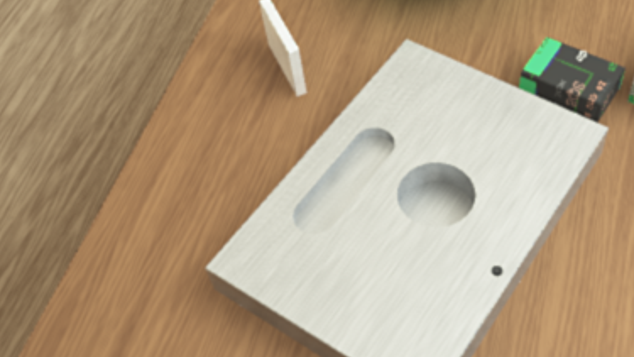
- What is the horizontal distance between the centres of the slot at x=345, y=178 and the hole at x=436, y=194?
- 5.7 cm.
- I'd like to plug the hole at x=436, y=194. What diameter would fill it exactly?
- 4.7 cm.
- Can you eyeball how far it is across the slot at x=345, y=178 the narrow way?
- 2.7 cm.
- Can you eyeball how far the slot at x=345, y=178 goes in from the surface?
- 0.9 cm.
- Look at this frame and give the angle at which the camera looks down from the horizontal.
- 54 degrees.
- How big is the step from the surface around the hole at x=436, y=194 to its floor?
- 2.0 cm.
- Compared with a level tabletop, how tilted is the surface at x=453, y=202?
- 0 degrees.
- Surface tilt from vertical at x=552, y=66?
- 90 degrees.
